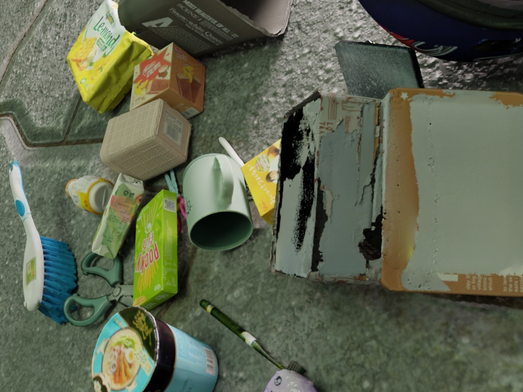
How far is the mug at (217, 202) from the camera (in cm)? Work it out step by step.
Opposite edges: (208, 153), (224, 251)
Physical size ≈ 12.5 cm
Size in pixels = √((224 - 208)² + (251 - 153)²) = 99 px
Focal length ≈ 580 px
Distance = focal length · physical size / size in pixels = 580 · 12.5 / 99 = 73.2 cm
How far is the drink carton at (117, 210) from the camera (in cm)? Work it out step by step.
Opposite edges: (134, 177), (102, 256)
Physical size ≈ 13.1 cm
Size in pixels = √((134 - 102)² + (256 - 177)²) = 85 px
Distance = focal length · physical size / size in pixels = 580 · 13.1 / 85 = 89.4 cm
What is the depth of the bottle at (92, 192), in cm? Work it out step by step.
Opposite edges: (66, 183), (108, 199)
Physical size ≈ 7.8 cm
Size in pixels = √((108 - 66)² + (199 - 183)²) = 45 px
Distance = focal length · physical size / size in pixels = 580 · 7.8 / 45 = 100.5 cm
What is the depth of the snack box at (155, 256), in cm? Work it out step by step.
Opposite edges: (155, 195), (155, 307)
Physical size ≈ 15.9 cm
Size in pixels = 307 - 195 = 112 px
Distance = focal length · physical size / size in pixels = 580 · 15.9 / 112 = 82.3 cm
